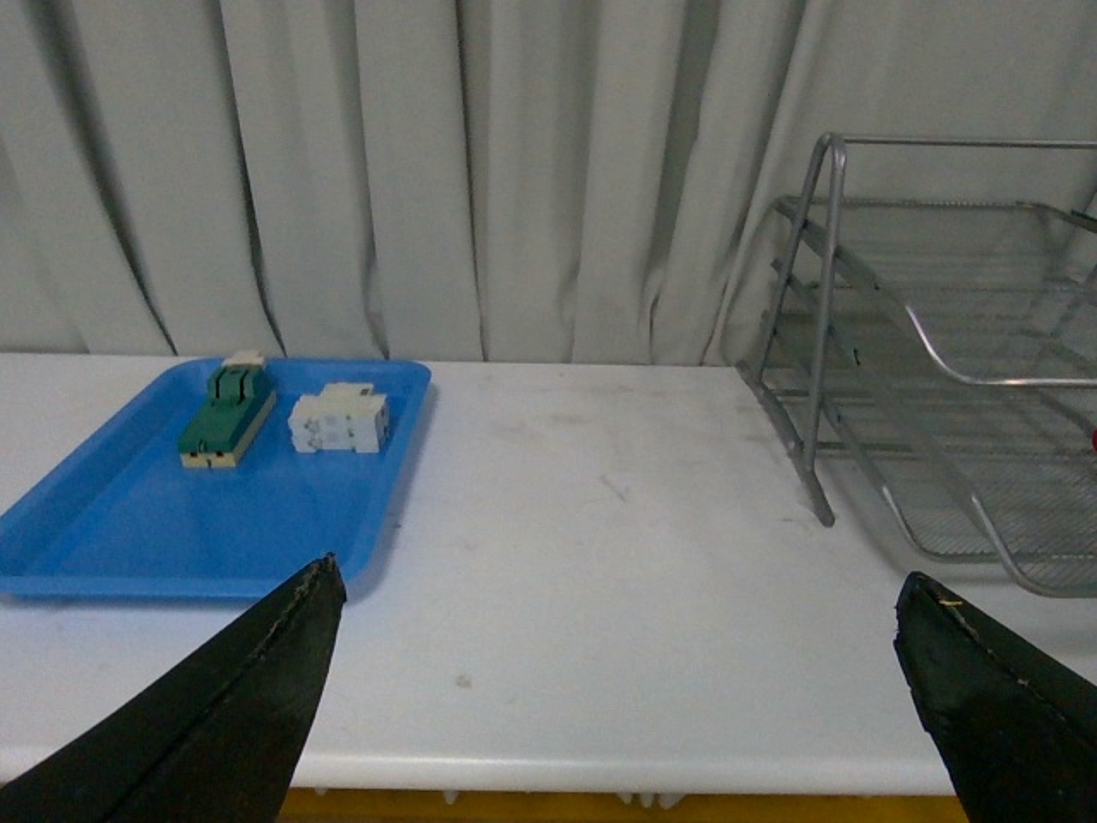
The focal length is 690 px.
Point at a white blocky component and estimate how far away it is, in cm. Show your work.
Position in the image: (338, 420)
Endpoints: (290, 417), (389, 417)
Apparent span = 389 - 290 = 99 px
Actual span ≈ 8.3 cm
Depth = focal length × actual span / apparent span = 690 × 8.3 / 99 = 57.8 cm
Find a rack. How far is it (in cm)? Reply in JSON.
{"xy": [960, 379], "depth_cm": 39.8}
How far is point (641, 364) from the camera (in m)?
0.751
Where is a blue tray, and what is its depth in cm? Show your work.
Position in the image: (103, 534)
Endpoints: (41, 480), (401, 480)
Apparent span = 401 - 41 = 360 px
Actual span ≈ 27.0 cm
Depth = focal length × actual span / apparent span = 690 × 27.0 / 360 = 51.8 cm
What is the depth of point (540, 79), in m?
0.583
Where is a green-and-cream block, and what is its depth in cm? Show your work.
Position in the image: (228, 414)
Endpoints: (205, 403), (260, 431)
Apparent span = √((260 - 205)² + (431 - 403)²) = 62 px
Actual span ≈ 5.2 cm
Depth = focal length × actual span / apparent span = 690 × 5.2 / 62 = 57.9 cm
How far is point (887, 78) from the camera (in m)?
0.582
